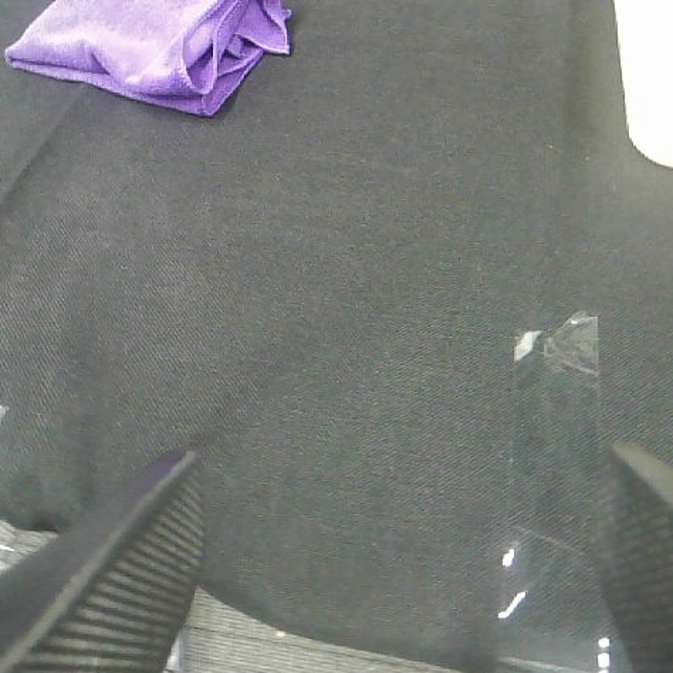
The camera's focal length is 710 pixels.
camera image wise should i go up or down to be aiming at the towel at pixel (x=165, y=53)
up

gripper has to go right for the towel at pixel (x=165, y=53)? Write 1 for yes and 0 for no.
0

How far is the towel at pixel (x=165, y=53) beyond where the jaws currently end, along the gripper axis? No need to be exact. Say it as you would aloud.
forty-one centimetres

